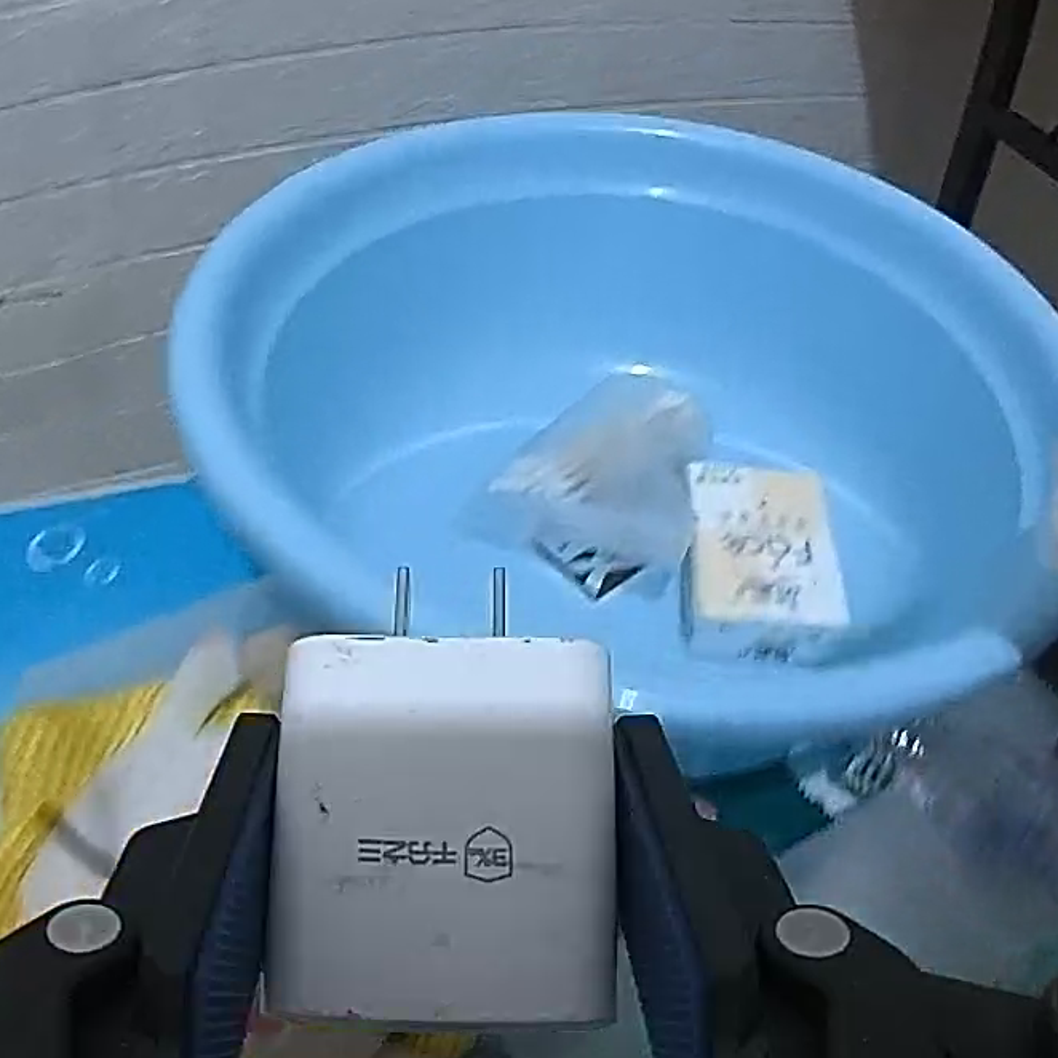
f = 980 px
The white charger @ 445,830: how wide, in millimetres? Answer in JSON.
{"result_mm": 38}
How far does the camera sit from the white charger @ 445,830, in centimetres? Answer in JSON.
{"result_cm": 10.3}
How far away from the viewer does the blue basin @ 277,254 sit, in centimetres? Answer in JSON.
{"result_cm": 28.4}
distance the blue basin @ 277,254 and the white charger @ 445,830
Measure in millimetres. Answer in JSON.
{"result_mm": 216}
